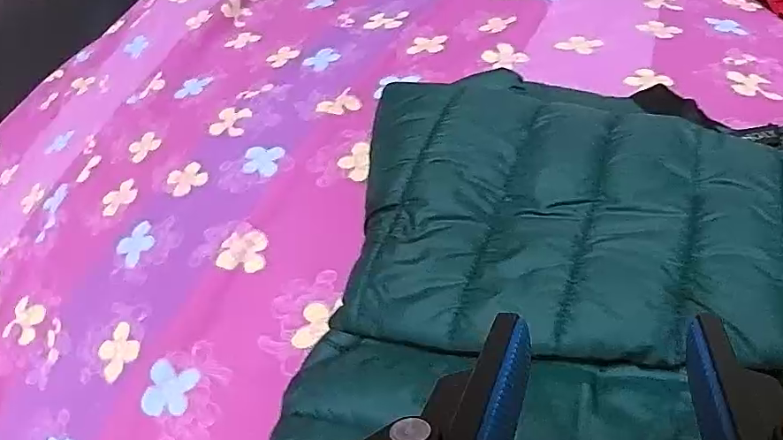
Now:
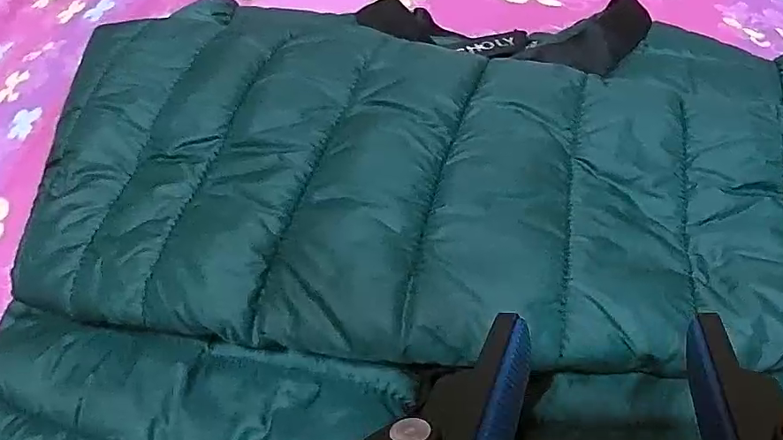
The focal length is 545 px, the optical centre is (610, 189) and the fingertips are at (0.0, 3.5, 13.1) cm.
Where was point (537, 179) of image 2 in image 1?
out of view
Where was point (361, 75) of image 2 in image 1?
[696, 158]
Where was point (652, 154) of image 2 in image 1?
out of view
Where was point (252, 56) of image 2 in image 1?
[587, 133]
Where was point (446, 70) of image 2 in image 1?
[755, 157]
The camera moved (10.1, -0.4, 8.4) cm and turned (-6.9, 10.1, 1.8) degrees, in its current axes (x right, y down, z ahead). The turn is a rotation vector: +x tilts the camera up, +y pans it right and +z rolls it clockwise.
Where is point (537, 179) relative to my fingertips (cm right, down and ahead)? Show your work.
Match in image 1: out of view, so can't triangulate
Depth ≈ 19.9 cm
Right of the camera = (x − centre x) × depth / focal length = (537 − 610) × 19.9 / 545 = -2.7 cm
Down from the camera = (y − centre y) × depth / focal length = (179 − 189) × 19.9 / 545 = -0.4 cm
From the fingertips = (right, down, depth) − fingertips = (-2.7, -0.4, 19.9) − (0.0, 3.5, 13.1) = (-2.7, -3.9, 6.8) cm
Between the fingers? no
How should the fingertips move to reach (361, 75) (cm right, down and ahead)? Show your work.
Match in image 1: (696, 158)
Lens distortion: too large to triangulate
Depth ≈ 21.6 cm
Right of the camera ≈ -10.9 cm
Down from the camera ≈ -5.0 cm
From the fingertips = (right, down, depth) − fingertips = (-10.9, -5.0, 21.6) − (0.0, 3.5, 13.1) = (-10.9, -8.5, 8.5) cm
Between the fingers? no
